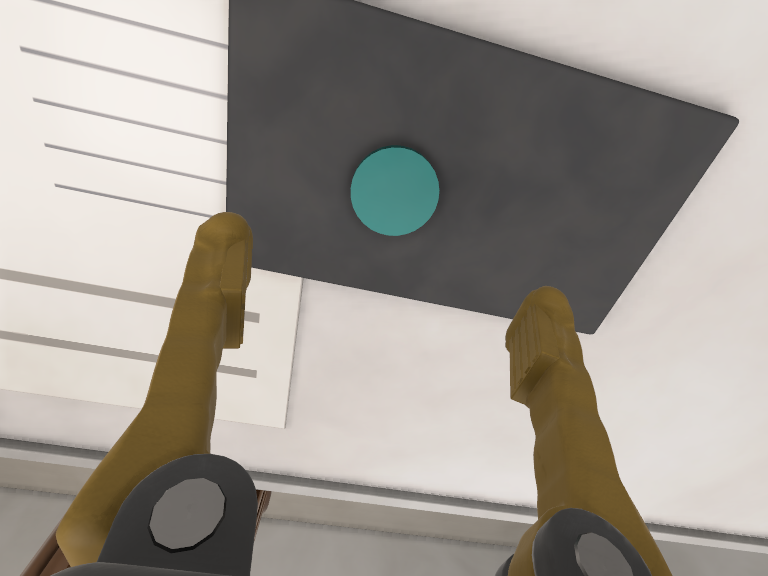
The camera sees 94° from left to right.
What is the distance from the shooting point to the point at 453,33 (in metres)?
0.19

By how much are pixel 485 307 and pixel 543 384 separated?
17.9cm

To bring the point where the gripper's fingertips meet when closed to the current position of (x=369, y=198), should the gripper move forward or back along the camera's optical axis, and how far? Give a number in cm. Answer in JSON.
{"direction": "forward", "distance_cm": 9.0}

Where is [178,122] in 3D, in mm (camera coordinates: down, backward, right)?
(-103, -223, -128)

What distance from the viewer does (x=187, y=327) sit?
8.1 cm

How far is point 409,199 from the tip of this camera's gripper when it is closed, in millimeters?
107

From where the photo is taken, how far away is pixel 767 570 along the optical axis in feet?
4.32

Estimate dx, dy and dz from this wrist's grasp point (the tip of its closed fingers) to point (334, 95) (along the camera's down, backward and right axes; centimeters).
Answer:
(-10.7, -6.7, -3.0)

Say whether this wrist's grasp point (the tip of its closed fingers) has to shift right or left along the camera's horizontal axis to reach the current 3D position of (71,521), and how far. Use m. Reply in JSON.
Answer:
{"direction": "left", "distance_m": 0.044}

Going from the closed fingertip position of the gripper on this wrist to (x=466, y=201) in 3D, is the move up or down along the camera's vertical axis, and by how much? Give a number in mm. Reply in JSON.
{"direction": "up", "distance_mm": 55}

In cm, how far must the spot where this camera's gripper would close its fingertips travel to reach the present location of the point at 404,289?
13.6

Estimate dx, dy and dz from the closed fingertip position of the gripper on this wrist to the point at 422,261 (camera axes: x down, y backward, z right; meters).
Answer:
(-0.017, -0.123, 0.026)

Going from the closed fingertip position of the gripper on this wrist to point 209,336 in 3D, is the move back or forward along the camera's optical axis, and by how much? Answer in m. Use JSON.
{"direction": "back", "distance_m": 0.055}

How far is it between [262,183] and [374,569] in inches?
88.63

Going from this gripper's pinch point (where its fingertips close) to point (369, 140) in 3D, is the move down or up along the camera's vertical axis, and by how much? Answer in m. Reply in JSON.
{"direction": "up", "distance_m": 0.087}

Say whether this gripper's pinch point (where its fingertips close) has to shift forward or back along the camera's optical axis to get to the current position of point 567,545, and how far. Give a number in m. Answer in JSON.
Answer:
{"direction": "back", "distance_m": 0.077}

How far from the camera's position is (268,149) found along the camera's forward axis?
0.22 metres

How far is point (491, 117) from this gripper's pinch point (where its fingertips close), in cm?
13.7

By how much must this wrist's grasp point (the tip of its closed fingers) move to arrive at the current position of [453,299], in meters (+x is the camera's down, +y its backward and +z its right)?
(0.011, -0.140, 0.052)

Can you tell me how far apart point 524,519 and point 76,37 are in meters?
0.61
